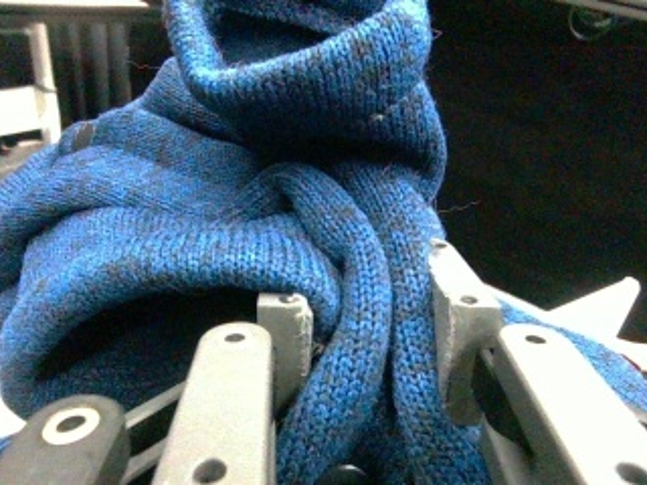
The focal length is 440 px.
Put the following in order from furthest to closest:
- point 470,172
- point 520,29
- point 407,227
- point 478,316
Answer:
point 470,172
point 520,29
point 407,227
point 478,316

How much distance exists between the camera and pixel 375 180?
0.357ft

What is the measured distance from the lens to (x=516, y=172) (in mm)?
1243

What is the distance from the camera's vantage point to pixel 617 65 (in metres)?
1.061

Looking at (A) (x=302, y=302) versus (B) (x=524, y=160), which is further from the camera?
(B) (x=524, y=160)

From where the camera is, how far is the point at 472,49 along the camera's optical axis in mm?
1192

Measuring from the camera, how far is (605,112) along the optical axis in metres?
1.099

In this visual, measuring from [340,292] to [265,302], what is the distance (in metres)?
0.016

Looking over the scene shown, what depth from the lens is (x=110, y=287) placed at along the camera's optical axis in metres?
0.084

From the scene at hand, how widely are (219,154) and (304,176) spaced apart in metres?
0.029

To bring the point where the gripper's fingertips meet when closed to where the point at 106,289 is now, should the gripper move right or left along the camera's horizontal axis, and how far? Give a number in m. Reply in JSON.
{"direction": "left", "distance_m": 0.051}

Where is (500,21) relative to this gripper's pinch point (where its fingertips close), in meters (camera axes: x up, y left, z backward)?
(0.584, -0.452, -1.026)

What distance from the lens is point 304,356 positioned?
8.2 centimetres

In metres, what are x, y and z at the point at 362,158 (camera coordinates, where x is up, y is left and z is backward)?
(0.021, -0.010, -0.112)

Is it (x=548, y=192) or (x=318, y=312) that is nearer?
(x=318, y=312)

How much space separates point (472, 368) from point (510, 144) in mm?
1283

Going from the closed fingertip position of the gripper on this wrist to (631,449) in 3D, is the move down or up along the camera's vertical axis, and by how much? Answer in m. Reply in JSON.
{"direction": "down", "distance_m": 0.018}

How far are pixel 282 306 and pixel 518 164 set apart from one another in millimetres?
1300

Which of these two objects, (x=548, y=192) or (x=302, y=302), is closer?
(x=302, y=302)

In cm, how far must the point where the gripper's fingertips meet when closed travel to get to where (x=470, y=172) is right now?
128.6

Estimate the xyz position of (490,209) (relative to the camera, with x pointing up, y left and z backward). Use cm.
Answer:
(10.0, -49.8, -131.2)

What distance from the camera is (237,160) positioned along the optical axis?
11.5 centimetres

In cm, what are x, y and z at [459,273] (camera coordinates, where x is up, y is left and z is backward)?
(-0.6, -2.8, -8.9)

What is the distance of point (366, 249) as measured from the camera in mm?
91

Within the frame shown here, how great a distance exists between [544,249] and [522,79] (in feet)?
1.573

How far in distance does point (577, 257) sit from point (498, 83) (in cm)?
53.3

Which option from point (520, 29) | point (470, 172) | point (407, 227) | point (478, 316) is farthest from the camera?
point (470, 172)
